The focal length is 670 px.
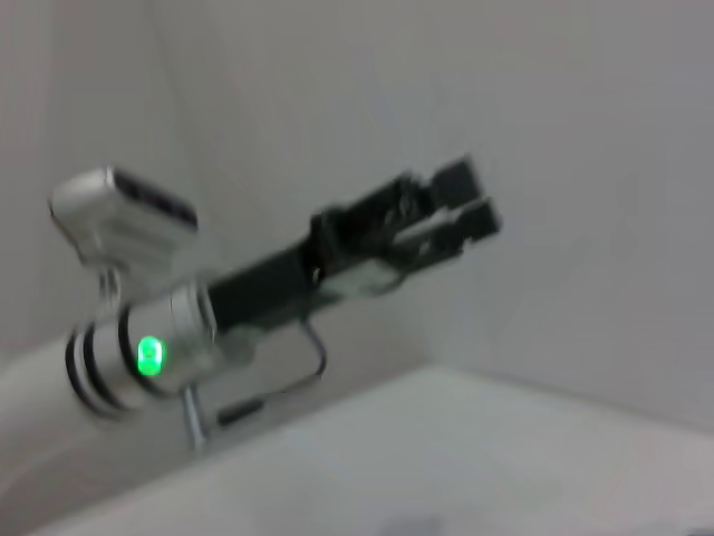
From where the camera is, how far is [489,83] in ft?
1.890

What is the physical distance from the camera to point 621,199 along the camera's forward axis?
0.498 metres

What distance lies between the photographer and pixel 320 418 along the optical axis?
0.845 metres

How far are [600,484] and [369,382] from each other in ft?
1.515

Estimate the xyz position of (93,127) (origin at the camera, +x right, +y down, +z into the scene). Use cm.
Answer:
(-42.2, -22.0, 106.1)

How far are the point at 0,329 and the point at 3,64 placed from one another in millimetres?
386

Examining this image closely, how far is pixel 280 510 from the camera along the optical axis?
0.626m

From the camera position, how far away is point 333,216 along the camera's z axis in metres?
0.307

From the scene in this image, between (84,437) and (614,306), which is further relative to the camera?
(614,306)

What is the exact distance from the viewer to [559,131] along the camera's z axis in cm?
52.8

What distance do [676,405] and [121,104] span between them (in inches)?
36.27

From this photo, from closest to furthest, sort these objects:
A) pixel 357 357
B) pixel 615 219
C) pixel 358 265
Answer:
1. pixel 358 265
2. pixel 615 219
3. pixel 357 357

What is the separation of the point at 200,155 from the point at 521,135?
71.9cm

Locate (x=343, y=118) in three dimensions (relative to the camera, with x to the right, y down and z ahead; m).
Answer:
(-0.025, -0.176, 0.792)

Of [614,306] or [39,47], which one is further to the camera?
[39,47]

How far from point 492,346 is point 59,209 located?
1.498 ft

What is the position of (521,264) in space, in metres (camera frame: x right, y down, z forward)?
(0.143, -0.005, 0.618)

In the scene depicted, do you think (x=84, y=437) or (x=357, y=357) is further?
(x=357, y=357)

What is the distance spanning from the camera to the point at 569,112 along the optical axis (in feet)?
1.682

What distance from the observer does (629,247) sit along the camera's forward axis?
50.7 centimetres

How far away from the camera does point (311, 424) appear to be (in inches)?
32.72

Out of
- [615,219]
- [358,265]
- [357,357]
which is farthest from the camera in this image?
[357,357]

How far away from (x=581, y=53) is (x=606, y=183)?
0.314 feet
